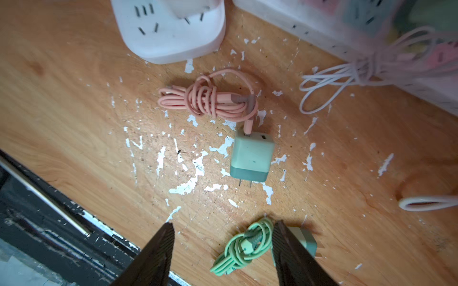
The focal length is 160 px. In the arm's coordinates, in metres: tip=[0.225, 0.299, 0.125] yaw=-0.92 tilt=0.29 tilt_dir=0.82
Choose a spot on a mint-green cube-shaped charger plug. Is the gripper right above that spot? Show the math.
Mint-green cube-shaped charger plug: at (253, 147)
Going straight down, the gripper lands at: (226, 165)
Offset right in the image ~ 0.028 m
Offset up in the image ~ 0.029 m
Image right, in the arm's axes = (cos(yaw), sin(yaw)) = (cos(-0.92), sin(-0.92)) = (0.606, -0.796)
Image up, in the arm's axes = (-sin(yaw), cos(yaw)) = (0.796, 0.606)
Move = offset right * image right + offset up * image up = 0.028 * (0.606, -0.796) + 0.029 * (0.796, 0.606) = (0.040, -0.005) m
Goal = tip + move = (0.225, 0.299) + (0.040, -0.005) = (0.265, 0.294) m
Distance to move = sqrt(0.040**2 + (-0.005)**2) = 0.040 m
Lined up (within 0.02 m)? 0.040 >= 0.02, so no
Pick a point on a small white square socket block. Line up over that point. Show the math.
Small white square socket block: at (166, 39)
Going straight down, the gripper lands at: (226, 165)
Offset right in the image ~ -0.055 m
Offset up in the image ~ 0.123 m
Image right, in the arm's axes = (cos(yaw), sin(yaw)) = (cos(-0.92), sin(-0.92)) = (0.606, -0.796)
Image up, in the arm's axes = (-sin(yaw), cos(yaw)) = (0.796, 0.606)
Move = offset right * image right + offset up * image up = -0.055 * (0.606, -0.796) + 0.123 * (0.796, 0.606) = (0.065, 0.118) m
Goal = tip + move = (0.225, 0.299) + (0.065, 0.118) = (0.290, 0.417) m
Distance to move = sqrt(0.065**2 + 0.118**2) = 0.135 m
Lined up before moving (within 0.02 m)? 0.135 >= 0.02, so no
